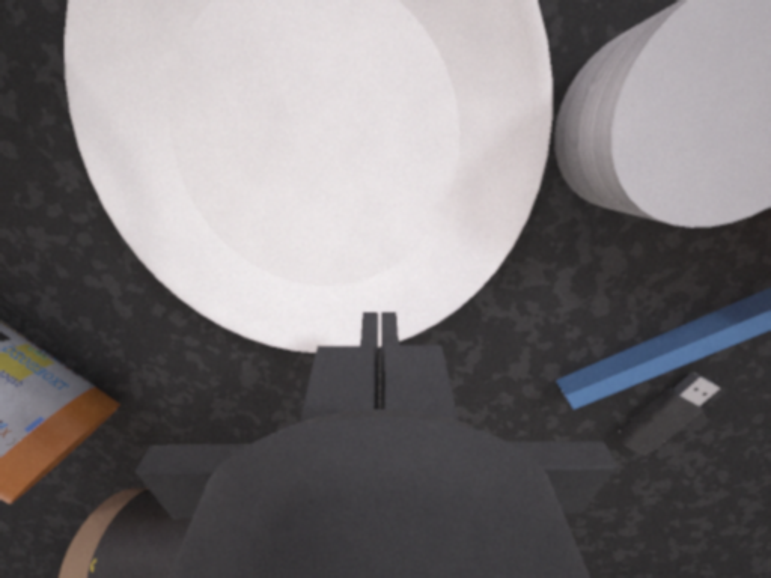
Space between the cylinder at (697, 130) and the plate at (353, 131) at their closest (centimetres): 0.7
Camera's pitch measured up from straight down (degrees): 22
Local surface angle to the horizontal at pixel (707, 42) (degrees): 0
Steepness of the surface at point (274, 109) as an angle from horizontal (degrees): 0
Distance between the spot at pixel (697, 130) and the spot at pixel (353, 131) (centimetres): 10.2
